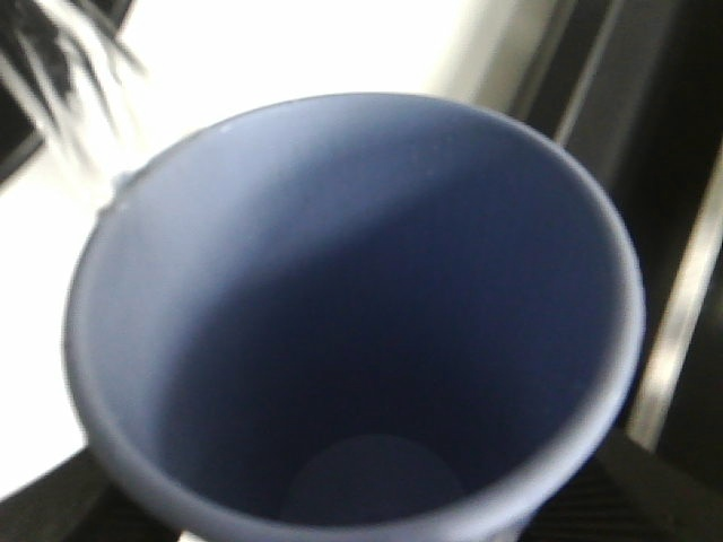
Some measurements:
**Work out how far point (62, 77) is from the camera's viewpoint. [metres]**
Roughly 0.13 m.

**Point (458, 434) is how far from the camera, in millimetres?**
It's about 88 mm away.

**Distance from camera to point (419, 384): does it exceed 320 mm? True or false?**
False

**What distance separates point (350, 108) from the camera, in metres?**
0.10 m or so.

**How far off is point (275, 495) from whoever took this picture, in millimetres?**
It's 91 mm away.

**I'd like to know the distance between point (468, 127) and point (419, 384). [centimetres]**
7 cm

